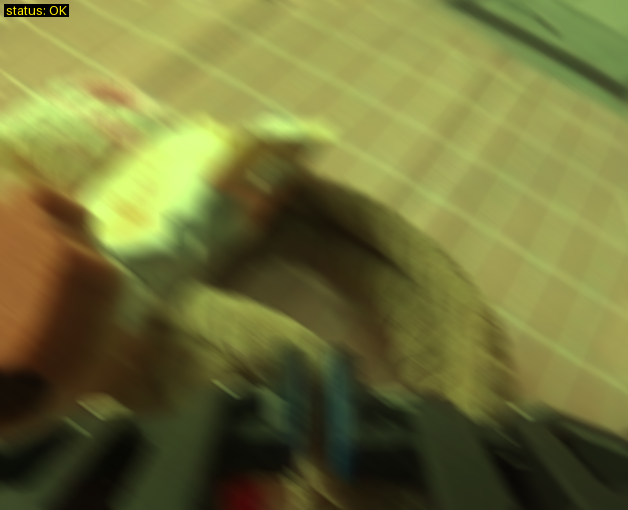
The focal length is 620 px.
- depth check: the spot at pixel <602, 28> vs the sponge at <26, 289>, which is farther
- The spot at pixel <602, 28>.
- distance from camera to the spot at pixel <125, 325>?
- 204 millimeters.
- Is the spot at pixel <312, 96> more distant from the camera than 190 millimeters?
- Yes.
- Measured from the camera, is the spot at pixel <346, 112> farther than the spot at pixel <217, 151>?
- Yes.
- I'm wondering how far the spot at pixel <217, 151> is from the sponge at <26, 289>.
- 105 millimeters.
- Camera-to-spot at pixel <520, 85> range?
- 425 millimeters.
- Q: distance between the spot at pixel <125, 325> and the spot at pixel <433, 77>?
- 297 millimeters.
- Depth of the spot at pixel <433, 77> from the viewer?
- 414 millimeters.
